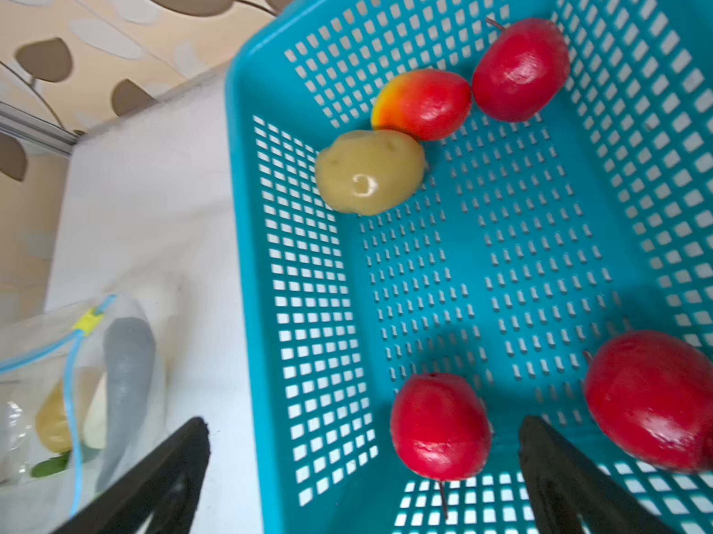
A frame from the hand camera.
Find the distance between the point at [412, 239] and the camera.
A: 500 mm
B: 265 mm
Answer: B
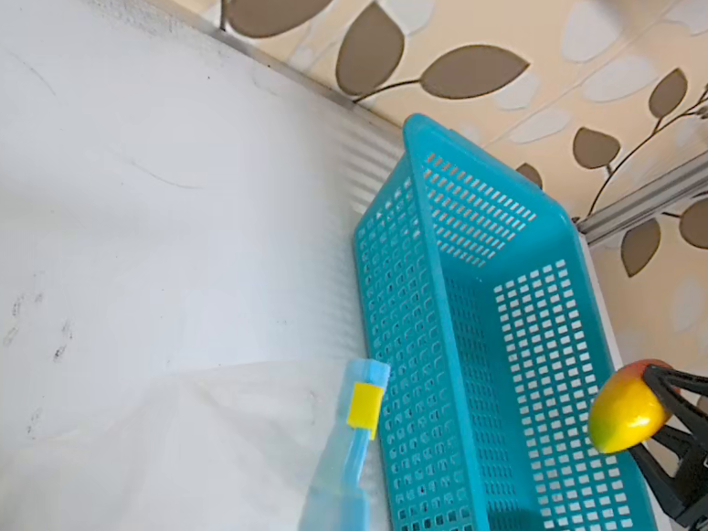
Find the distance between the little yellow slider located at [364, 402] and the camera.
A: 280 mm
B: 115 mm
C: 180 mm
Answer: C
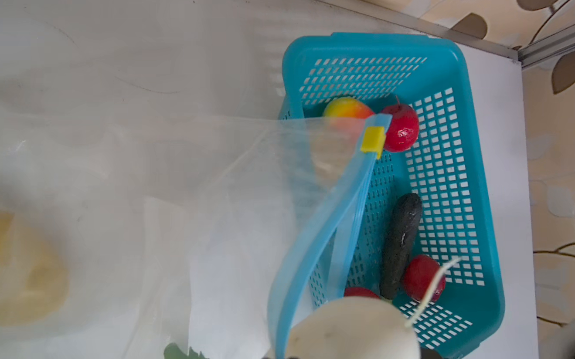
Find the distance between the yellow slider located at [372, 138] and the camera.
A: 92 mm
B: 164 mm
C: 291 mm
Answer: B
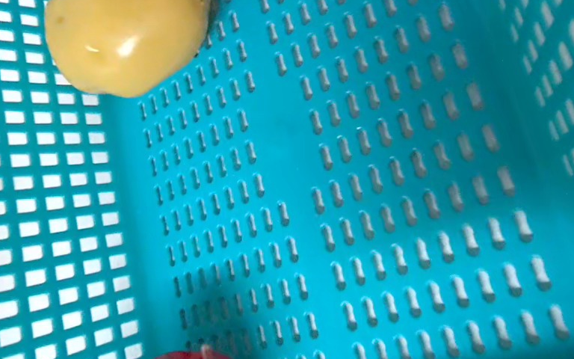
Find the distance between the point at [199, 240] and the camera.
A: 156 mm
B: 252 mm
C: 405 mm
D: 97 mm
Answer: B
